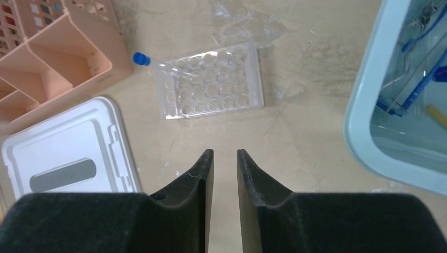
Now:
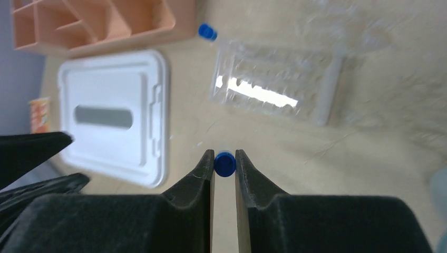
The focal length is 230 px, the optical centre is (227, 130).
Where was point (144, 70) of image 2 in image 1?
[94, 117]
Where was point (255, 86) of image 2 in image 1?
[197, 94]
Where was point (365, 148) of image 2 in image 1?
[299, 112]
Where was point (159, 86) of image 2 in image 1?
[113, 126]
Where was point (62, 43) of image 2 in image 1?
[1, 117]
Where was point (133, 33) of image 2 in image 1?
[74, 86]
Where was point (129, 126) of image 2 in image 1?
[94, 174]
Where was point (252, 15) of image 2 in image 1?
[177, 40]
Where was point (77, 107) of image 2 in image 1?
[32, 178]
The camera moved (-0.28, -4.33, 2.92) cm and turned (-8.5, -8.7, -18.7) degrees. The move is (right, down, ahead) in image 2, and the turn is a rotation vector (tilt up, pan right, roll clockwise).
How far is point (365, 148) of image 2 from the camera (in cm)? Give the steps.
Match in image 1: (299, 112)
Lens distortion: small
Corrected for the turn = (299, 112) rotated by (8.5, 8.7, 18.7) degrees = (349, 108)
Shift in y = 108 - 148 = -40 px
Pixels from centre = 108 - 130 = -22 px
Depth = (focal length · move down - pixels from centre · move ahead) / shift = (230 · (-4.33) - (-22) · 2.92) / (-40) = (-995.9 - (-64.24)) / (-40) = -931.66 / (-40) = 23.3 cm
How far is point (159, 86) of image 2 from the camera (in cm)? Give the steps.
Match in image 1: (113, 126)
Lens distortion: small
Corrected for the turn = (113, 126) rotated by (8.5, 8.7, 18.7) degrees = (163, 63)
Shift in y = 63 - 86 = -23 px
Pixels from centre = 63 - 130 = -67 px
Depth = (focal length · move down - pixels from centre · move ahead) / shift = (230 · (-4.33) - (-67) · 2.92) / (-23) = (-995.9 - (-195.64)) / (-23) = -800.26 / (-23) = 34.8 cm
